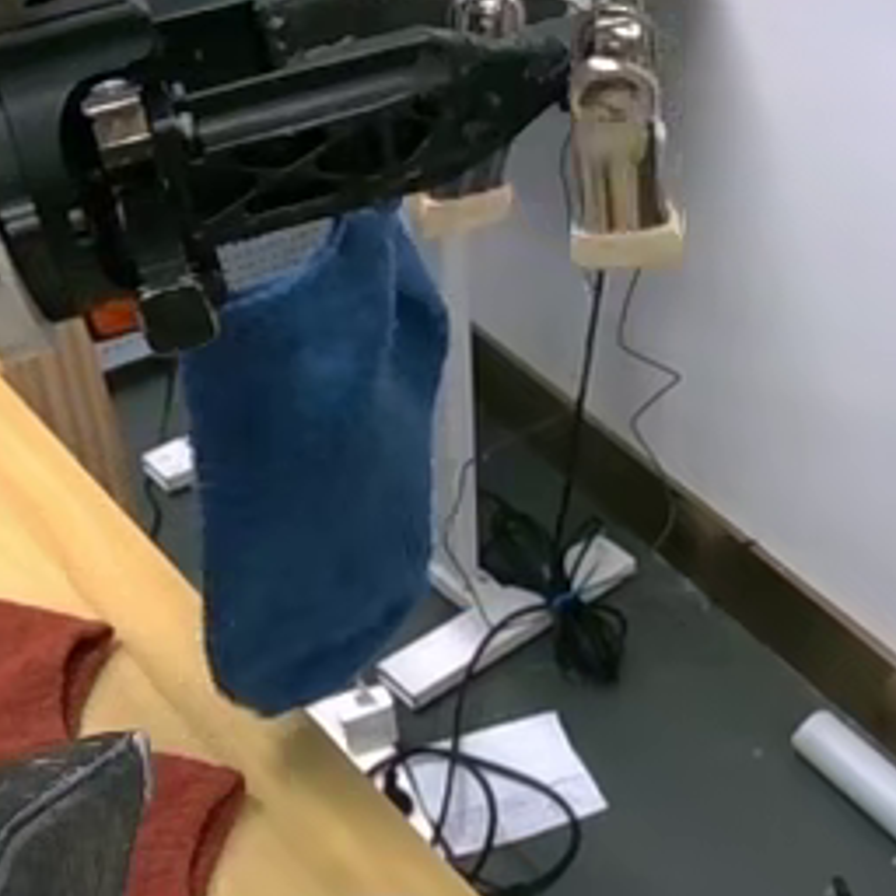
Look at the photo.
* **the blue sock physical width (cm):** 7
